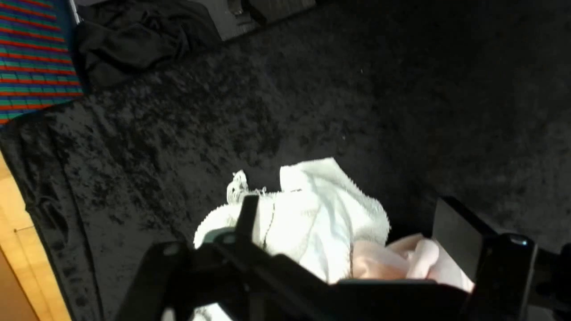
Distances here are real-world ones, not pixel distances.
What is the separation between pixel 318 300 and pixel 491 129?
1.030ft

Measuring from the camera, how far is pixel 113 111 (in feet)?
1.34

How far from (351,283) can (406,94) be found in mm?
281

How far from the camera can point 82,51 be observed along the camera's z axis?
4.342 ft

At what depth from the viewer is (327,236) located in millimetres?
269

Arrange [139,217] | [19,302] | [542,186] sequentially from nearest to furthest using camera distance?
[542,186] < [139,217] < [19,302]

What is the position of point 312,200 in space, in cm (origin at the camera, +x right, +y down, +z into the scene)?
(2.3, 3.4, 29.2)

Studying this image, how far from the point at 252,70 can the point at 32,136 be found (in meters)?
0.32

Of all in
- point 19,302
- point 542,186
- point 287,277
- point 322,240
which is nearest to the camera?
point 287,277

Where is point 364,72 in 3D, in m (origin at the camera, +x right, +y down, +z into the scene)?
(0.080, -0.092, 0.336)

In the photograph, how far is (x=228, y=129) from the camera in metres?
0.38

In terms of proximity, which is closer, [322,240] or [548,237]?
[322,240]

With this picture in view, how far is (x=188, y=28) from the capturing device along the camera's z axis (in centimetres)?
126.5

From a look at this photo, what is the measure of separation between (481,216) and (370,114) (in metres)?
0.15

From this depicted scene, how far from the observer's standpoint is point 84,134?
0.42 metres

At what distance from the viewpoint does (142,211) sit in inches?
16.80

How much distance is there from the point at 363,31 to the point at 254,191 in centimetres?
20.5

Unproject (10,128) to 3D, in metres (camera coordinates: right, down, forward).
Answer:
(-0.377, -0.047, 0.448)

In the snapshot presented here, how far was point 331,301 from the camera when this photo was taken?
0.255 feet

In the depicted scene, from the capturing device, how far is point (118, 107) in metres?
0.41

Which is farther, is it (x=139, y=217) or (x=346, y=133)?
(x=139, y=217)

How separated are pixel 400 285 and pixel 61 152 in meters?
0.48
